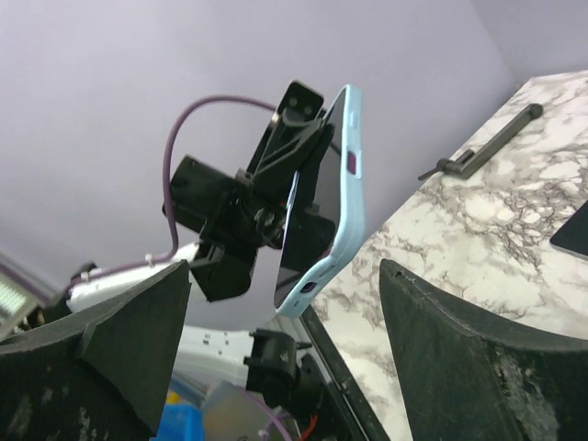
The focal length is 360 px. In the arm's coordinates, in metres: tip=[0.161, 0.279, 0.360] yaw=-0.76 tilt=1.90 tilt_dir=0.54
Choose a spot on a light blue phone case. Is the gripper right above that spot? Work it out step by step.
Light blue phone case: at (350, 236)
Spot straight below the gripper: (301, 288)
Gap right in the picture ≈ 0.031 m
Gap up in the picture ≈ -0.002 m
Picture right, in the arm's axes = (cos(yaw), sin(yaw)) = (cos(-0.76), sin(-0.76)) = (0.725, -0.689)
Picture up, in the arm's axes = (-sin(yaw), cos(yaw)) = (0.689, 0.725)
Move = gap right × picture right + gap up × picture up = 0.031 × (0.725, -0.689) + (-0.002) × (0.689, 0.725) = (0.021, -0.023) m
Goal = tip + move = (0.161, 0.279) + (0.021, -0.023) = (0.182, 0.256) m
Length of the move = √(0.021² + (-0.023)²) = 0.031 m
Lined up (within 0.02 m)? 0.031 ≥ 0.02, so no
